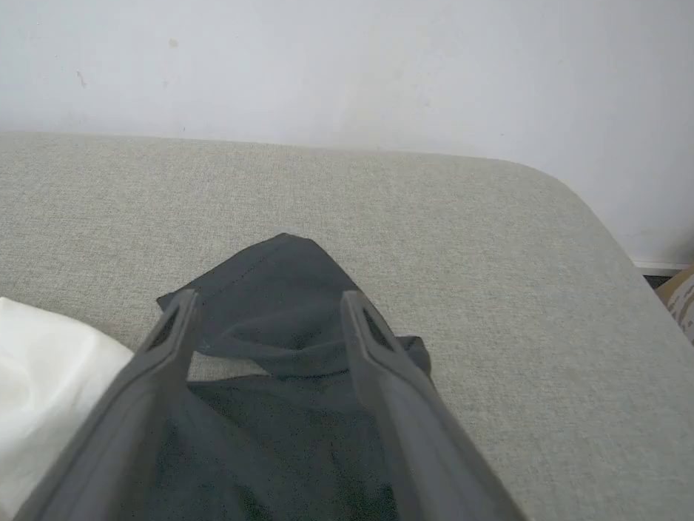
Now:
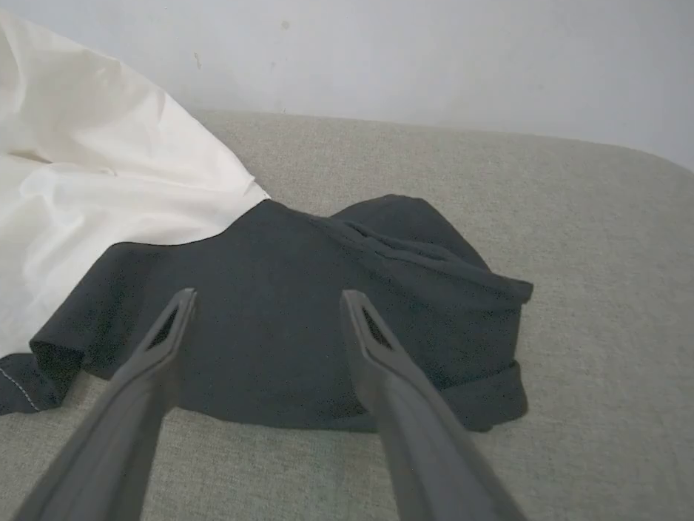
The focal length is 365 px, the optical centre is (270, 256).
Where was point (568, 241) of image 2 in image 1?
[451, 268]
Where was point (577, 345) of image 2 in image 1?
[462, 379]
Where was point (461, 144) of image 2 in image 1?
[353, 169]
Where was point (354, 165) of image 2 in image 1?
[248, 199]
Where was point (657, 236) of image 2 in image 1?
[529, 253]
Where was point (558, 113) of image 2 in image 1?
[443, 128]
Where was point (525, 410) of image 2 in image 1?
hidden
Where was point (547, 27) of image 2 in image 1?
[427, 49]
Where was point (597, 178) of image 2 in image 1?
[476, 198]
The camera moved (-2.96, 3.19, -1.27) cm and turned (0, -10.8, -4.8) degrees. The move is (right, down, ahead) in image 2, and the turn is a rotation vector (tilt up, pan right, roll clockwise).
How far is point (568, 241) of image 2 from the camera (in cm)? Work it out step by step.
Same point in image 1: (451, 268)
Lens distortion: too large to triangulate
Depth ≈ 24.6 cm
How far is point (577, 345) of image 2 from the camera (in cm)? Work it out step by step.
Same point in image 1: (462, 379)
Lens distortion: too large to triangulate
Depth ≈ 19.5 cm
